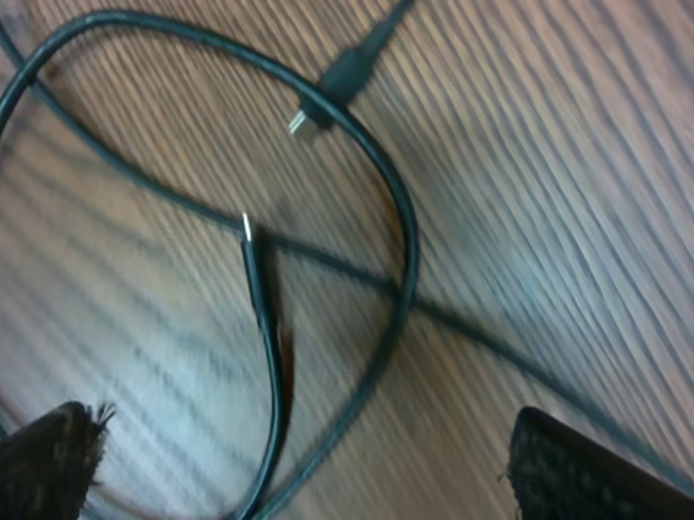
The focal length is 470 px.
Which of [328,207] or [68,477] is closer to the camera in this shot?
[68,477]

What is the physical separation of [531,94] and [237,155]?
90mm

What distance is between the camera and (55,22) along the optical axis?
0.499 ft

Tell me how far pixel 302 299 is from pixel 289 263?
0.01 m

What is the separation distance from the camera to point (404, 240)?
143mm

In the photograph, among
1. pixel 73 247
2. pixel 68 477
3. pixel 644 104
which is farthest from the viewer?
pixel 73 247

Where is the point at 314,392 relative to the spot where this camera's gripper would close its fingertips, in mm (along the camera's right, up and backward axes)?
(-3, -8, -57)

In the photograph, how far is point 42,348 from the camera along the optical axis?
0.16 meters

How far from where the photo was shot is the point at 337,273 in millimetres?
148

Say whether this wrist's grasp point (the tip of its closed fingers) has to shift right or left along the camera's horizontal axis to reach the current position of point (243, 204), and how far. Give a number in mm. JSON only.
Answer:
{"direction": "left", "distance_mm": 26}

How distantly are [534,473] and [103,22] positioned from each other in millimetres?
172

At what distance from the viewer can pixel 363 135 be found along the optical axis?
0.457 ft

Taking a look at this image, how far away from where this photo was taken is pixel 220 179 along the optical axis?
0.492 ft

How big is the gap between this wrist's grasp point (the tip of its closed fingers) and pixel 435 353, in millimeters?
63

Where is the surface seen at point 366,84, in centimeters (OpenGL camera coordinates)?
(0.6, 5.3, -14.3)

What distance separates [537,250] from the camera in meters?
0.14

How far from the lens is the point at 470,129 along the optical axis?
141mm

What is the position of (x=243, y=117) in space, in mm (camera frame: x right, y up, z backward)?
(-33, 46, -148)

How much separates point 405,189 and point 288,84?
1.90 inches

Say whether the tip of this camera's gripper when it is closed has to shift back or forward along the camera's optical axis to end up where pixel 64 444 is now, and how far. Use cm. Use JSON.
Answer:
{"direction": "back", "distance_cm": 1.9}

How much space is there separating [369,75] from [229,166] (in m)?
0.05

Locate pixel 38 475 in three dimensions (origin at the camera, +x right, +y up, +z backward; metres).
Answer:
(-0.047, -0.033, -0.068)

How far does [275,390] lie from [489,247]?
8.0 cm

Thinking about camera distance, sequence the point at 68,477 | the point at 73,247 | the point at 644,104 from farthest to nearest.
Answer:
the point at 73,247, the point at 644,104, the point at 68,477

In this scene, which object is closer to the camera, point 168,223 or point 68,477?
point 68,477

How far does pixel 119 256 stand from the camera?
0.509 feet
